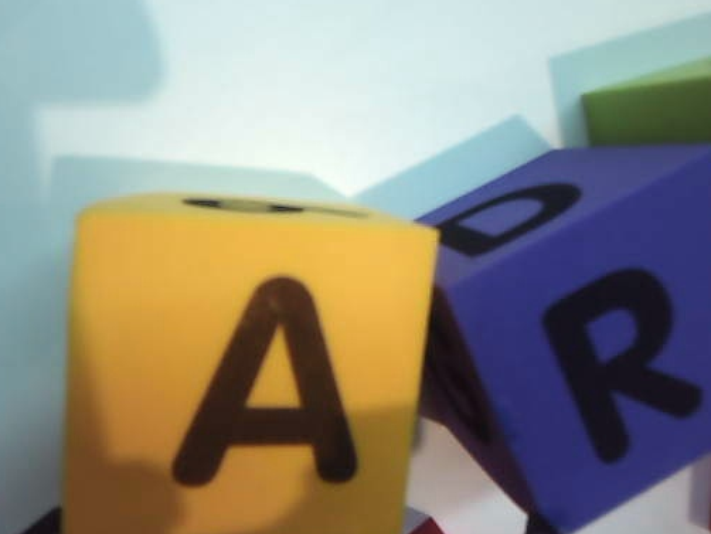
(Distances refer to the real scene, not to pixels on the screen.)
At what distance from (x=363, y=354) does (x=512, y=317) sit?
0.024 meters

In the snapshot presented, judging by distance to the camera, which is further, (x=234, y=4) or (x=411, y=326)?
(x=234, y=4)

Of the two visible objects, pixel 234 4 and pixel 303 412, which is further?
pixel 234 4

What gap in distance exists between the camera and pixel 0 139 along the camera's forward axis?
0.404ft

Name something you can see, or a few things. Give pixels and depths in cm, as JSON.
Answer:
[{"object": "block", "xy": [248, 383], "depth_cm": 9.1}]

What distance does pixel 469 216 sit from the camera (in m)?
0.128

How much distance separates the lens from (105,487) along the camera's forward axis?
0.290 feet

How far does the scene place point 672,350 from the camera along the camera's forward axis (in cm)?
10.7

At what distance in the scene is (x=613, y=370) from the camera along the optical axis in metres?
0.105

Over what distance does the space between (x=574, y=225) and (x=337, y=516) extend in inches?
2.25

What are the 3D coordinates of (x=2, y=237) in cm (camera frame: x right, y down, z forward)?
(-6.9, -0.6, 12.6)

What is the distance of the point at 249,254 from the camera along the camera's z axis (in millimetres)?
88

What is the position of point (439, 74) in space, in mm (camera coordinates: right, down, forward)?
(18, -42, 141)

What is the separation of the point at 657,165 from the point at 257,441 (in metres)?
0.078

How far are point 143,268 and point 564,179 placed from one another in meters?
0.079

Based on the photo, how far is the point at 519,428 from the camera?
0.102 metres

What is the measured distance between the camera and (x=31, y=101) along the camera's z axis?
123 mm

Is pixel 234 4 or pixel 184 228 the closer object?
pixel 184 228
